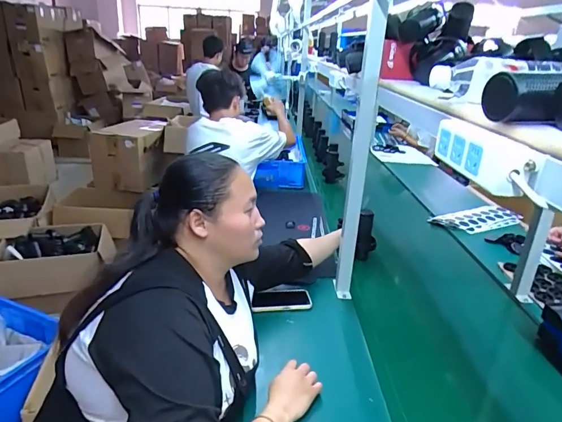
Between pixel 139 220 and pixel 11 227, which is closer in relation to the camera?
pixel 139 220

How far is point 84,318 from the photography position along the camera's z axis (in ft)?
2.502

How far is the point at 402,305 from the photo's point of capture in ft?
4.383

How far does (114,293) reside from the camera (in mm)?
723

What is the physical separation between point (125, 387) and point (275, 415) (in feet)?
0.899

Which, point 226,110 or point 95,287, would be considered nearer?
point 95,287

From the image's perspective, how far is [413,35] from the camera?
100.4 centimetres

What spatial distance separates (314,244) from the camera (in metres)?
1.307

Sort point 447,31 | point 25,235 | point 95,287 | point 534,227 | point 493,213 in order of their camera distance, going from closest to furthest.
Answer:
point 95,287
point 447,31
point 534,227
point 493,213
point 25,235

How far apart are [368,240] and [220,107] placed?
111.5 centimetres

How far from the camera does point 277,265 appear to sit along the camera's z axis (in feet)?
3.786

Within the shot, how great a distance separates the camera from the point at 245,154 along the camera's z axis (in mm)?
1913

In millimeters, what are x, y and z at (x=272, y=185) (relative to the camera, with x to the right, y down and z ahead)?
(-42, -130, 2103)

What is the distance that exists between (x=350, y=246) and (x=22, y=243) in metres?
1.967

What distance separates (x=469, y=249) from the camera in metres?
1.551

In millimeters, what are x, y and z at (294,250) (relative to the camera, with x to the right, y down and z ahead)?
(38, 114, 1180)

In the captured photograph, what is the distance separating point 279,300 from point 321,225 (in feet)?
2.159

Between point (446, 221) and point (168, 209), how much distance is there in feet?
4.366

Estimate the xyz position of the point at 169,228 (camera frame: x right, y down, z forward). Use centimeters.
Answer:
(-22.0, 3.4, 81.0)

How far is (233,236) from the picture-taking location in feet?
2.627

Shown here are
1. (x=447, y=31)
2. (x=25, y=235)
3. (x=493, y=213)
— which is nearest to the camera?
(x=447, y=31)

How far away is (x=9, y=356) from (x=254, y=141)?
51.99 inches

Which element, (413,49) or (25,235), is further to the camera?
(25,235)
